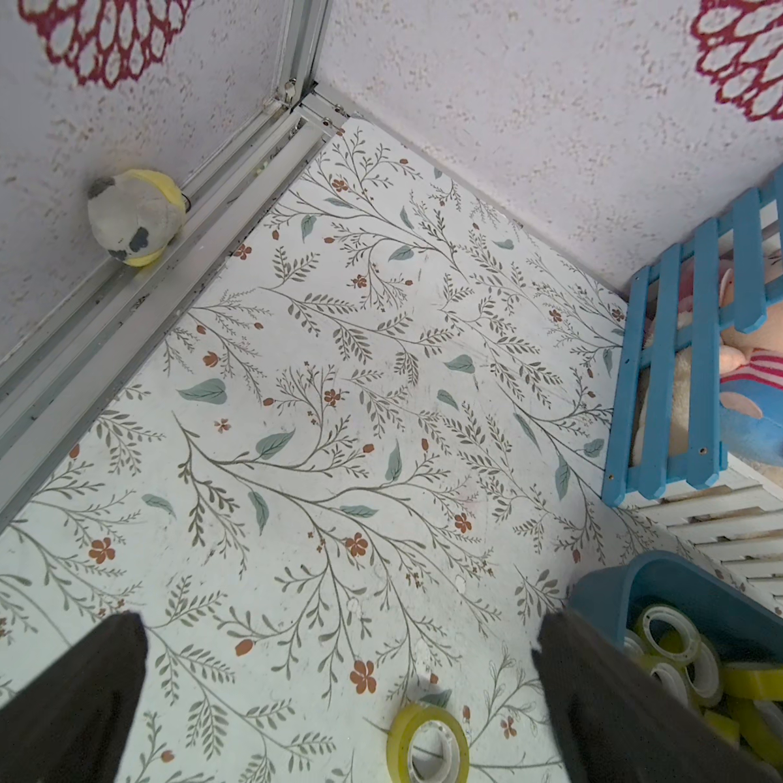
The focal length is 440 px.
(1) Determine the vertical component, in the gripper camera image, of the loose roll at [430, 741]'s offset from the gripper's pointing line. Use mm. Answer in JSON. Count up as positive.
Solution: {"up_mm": -224}
